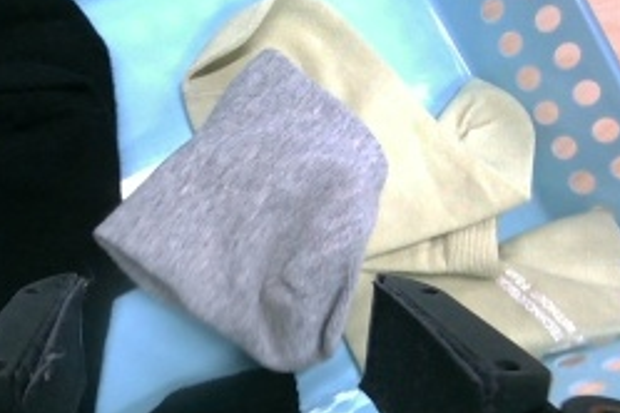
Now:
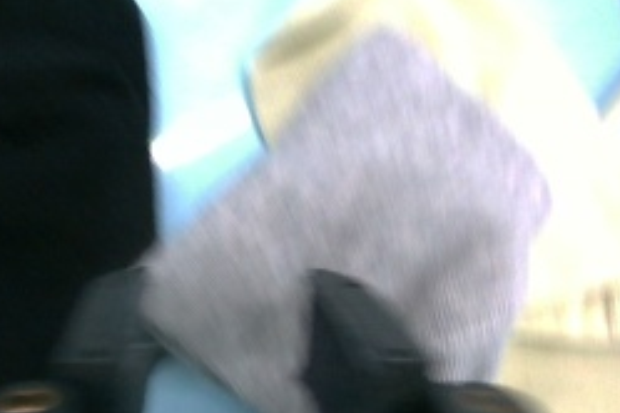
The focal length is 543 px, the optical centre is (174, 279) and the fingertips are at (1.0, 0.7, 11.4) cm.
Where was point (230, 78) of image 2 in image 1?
[168, 85]
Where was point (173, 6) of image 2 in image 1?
[129, 39]
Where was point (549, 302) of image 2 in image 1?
[405, 243]
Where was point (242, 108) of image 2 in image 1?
[177, 105]
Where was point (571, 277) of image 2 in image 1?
[419, 226]
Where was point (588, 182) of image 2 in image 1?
[427, 162]
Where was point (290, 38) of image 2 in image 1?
[208, 60]
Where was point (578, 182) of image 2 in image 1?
[420, 162]
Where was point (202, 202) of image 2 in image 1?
[153, 169]
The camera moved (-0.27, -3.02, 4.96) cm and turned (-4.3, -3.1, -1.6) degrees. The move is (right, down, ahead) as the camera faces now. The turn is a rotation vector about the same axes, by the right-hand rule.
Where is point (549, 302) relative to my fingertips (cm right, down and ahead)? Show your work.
Same point in image 1: (405, 243)
Lens distortion: small
Corrected for the turn = (405, 243) rotated by (4.3, 3.1, 1.6) degrees = (444, 207)
Shift in x = 444 - 549 = -105 px
Pixels from centre = 444 - 174 = 270 px
Depth = (focal length · move right - pixels from centre · move ahead) / shift = (543 · (-0.27) - 270 · 4.96) / (-105) = (-146.61 - 1339.2) / (-105) = -1485.81 / (-105) = 14.2 cm
Right of the camera = (x - centre x) · depth / focal length = (549 - 174) · 14.2 / 543 = 9.8 cm
Down from the camera = (y - centre y) · depth / focal length = (302 - 279) · 14.2 / 543 = 0.6 cm
From the fingertips = (right, down, depth) - fingertips = (9.8, 0.6, 14.2) - (1.0, 0.7, 11.4) = (8.8, -0.1, 2.8) cm
If I closed now, would that point be between the fingertips? no
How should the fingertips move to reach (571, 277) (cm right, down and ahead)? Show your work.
Same point in image 1: (419, 226)
Lens distortion: small
Corrected for the turn = (419, 226) rotated by (4.3, 3.1, 1.6) degrees = (460, 190)
Shift in x = 460 - 571 = -111 px
Pixels from centre = 460 - 174 = 286 px
Depth = (focal length · move right - pixels from centre · move ahead) / shift = (543 · (-0.27) - 286 · 4.96) / (-111) = (-146.61 - 1418.56) / (-111) = -1565.17 / (-111) = 14.1 cm
Right of the camera = (x - centre x) · depth / focal length = (571 - 174) · 14.1 / 543 = 10.3 cm
Down from the camera = (y - centre y) · depth / focal length = (277 - 279) · 14.1 / 543 = -0.1 cm
From the fingertips = (right, down, depth) - fingertips = (10.3, -0.1, 14.1) - (1.0, 0.7, 11.4) = (9.3, -0.8, 2.7) cm
If I closed now, would that point be between the fingertips? no
